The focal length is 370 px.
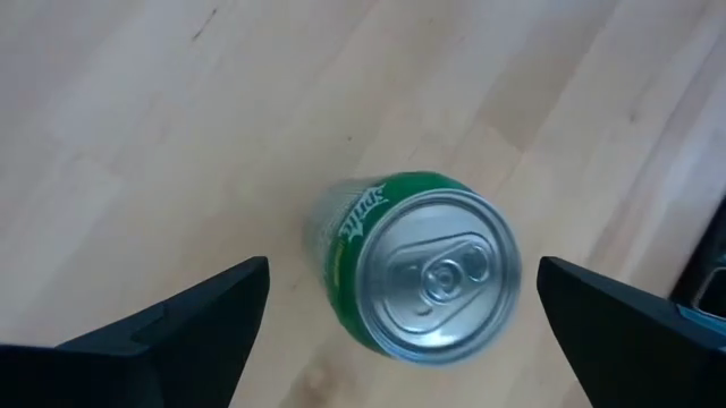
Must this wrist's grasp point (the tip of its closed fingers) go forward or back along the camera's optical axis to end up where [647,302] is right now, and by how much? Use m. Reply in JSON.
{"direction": "back", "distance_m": 0.035}

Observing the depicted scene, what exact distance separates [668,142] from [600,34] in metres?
0.107

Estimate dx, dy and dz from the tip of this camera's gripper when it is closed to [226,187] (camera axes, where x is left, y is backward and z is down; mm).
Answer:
(90, -100, -31)

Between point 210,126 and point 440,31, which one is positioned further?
point 440,31

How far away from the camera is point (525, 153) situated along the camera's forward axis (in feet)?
0.856

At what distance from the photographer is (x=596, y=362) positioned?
0.082 m

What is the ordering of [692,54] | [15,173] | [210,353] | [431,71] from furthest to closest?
[692,54]
[431,71]
[15,173]
[210,353]

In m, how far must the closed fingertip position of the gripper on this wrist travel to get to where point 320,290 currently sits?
0.127

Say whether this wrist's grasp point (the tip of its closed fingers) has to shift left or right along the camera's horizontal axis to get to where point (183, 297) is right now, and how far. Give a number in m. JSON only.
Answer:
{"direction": "left", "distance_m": 0.049}

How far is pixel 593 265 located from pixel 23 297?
36.5cm

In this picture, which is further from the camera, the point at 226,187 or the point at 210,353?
the point at 226,187

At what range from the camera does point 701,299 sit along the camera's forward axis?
0.949ft

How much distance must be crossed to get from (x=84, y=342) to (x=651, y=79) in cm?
37.9

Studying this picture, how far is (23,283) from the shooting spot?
0.186 m

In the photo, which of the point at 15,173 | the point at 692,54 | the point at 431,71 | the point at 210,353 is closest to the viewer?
the point at 210,353

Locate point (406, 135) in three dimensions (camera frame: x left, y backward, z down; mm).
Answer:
(-26, -237, -47)

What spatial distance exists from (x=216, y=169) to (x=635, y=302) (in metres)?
0.198

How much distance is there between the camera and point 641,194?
29.2 centimetres

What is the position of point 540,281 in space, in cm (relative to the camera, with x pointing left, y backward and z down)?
(-5.1, -10.6, 2.1)

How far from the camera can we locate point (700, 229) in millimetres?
312

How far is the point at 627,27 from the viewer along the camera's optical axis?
281 mm

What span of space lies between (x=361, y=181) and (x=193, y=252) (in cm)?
10.6

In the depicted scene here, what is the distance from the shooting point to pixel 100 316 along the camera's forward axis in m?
0.196

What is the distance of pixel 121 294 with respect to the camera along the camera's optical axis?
7.79 inches

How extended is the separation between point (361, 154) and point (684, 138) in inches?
10.96

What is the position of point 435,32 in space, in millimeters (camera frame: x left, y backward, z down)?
(-45, -239, -115)
